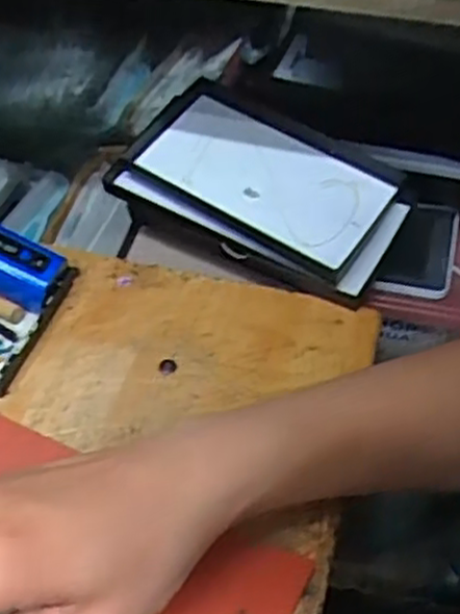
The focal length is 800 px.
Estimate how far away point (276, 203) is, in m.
0.522
